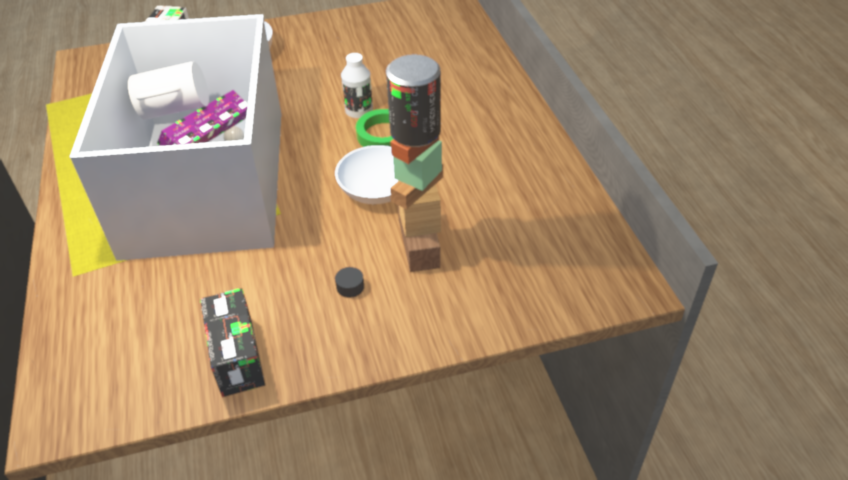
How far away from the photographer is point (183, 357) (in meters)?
1.12

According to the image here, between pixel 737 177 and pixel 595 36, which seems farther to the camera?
pixel 595 36

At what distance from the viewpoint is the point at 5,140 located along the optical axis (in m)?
2.65

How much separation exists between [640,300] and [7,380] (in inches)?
52.66

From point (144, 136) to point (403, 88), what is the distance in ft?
2.18

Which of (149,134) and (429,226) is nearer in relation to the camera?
(429,226)

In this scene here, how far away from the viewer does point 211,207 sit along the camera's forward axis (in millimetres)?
1202

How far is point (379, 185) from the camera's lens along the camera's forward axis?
54.26 inches

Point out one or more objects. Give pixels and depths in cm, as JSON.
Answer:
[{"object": "can", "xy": [414, 100], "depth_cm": 102.4}, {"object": "cap", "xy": [349, 282], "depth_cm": 118.8}]

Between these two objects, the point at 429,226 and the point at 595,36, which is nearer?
the point at 429,226

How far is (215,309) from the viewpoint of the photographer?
1092 mm

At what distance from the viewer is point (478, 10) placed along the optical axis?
5.984ft

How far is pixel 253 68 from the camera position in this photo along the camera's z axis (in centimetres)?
126.3

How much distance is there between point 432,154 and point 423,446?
902mm

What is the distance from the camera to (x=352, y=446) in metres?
1.79

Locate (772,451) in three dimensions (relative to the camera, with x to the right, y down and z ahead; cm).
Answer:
(80.7, 49.0, 176.5)

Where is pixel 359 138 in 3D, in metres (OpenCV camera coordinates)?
(-0.124, -0.194, 1.459)

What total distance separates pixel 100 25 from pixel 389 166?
234.4 cm
